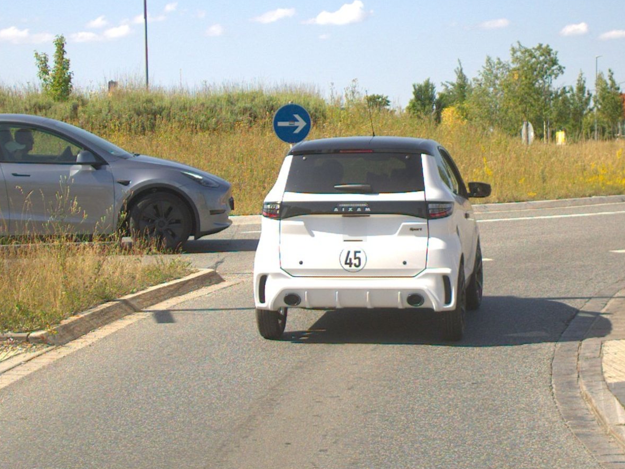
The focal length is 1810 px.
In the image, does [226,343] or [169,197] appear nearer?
[226,343]

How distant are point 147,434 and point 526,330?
16.8ft

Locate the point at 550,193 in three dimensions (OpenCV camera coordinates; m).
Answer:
(3.67, -0.63, 28.03)

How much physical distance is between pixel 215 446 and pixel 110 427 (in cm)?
87

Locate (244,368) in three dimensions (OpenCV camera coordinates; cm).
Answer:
(-45, 88, 1197)

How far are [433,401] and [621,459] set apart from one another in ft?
6.44

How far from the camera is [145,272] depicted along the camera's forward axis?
16421 mm

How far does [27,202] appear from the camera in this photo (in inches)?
793

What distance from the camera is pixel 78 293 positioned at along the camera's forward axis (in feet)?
46.5

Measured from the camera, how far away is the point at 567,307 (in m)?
15.0

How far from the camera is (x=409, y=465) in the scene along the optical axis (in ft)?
27.9

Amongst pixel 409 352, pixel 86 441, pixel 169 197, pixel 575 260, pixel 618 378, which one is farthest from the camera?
pixel 169 197

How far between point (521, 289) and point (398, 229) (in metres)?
3.86

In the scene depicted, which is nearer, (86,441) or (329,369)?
(86,441)

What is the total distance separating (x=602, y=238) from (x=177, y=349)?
9.77 m

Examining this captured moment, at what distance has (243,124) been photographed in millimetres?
32686

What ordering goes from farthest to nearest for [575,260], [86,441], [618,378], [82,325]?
[575,260]
[82,325]
[618,378]
[86,441]

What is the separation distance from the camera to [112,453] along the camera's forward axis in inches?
349

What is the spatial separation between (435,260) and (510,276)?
15.2ft

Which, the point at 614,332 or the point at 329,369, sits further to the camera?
the point at 614,332

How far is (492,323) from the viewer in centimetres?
1421

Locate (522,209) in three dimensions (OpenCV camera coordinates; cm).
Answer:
(311, -36, 2689)

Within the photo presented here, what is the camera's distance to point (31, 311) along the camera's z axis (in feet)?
43.6
